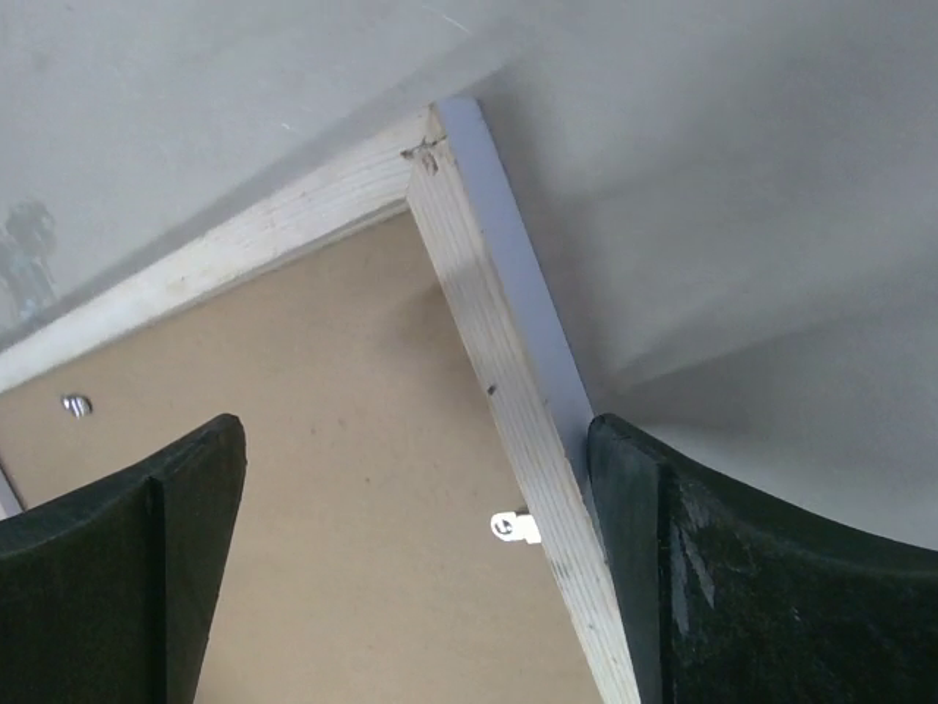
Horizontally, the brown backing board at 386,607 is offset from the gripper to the left.
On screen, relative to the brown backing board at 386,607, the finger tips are higher.
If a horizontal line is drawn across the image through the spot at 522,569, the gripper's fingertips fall above it.
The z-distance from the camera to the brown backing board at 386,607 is 0.22 m.
